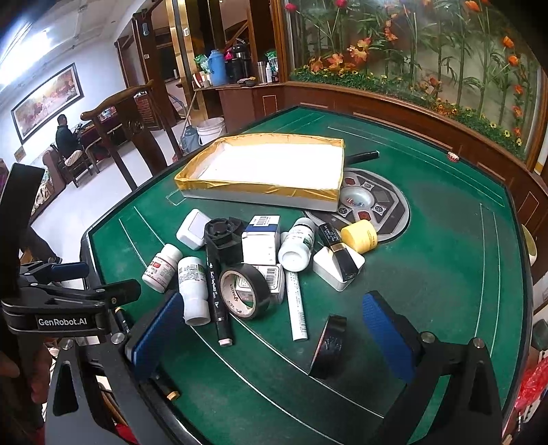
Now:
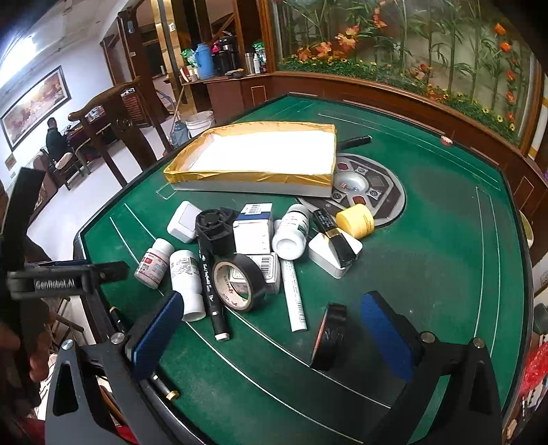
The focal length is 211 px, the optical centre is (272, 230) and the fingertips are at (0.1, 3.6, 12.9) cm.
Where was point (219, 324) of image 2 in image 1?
[223, 330]
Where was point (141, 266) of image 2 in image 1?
[149, 269]
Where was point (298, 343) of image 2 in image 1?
[298, 352]
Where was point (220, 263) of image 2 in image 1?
[227, 271]
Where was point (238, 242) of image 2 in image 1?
[246, 252]
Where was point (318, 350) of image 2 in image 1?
[317, 358]
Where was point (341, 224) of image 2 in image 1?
[346, 239]
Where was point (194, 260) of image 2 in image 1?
[201, 267]
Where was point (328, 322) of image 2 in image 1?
[328, 332]
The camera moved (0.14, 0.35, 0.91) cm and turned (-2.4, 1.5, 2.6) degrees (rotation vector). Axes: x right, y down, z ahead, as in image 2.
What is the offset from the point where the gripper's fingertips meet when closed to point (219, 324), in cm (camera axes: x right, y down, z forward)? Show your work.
Same point in image 1: (223, 330)
Lens distortion: too large to triangulate
Estimated depth ≈ 18.7 cm
Right of the camera ≈ -5.2 cm
Down from the camera ≈ 9.2 cm
From the fingertips = (right, down, depth) − fingertips = (-5.2, 9.2, 18.7) − (0.1, 3.6, 12.9) = (-5.3, 5.6, 5.8) cm
Is that point where the fingertips would close? no
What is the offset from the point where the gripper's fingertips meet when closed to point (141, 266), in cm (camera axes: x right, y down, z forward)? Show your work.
Same point in image 1: (149, 269)
Lens distortion: too large to triangulate
Estimated depth ≈ 21.2 cm
Right of the camera ≈ -15.5 cm
Down from the camera ≈ 4.3 cm
From the fingertips = (right, down, depth) − fingertips = (-15.5, 4.3, 21.2) − (0.1, 3.6, 12.9) = (-15.6, 0.7, 8.3) cm
Is that point where the fingertips would close? no
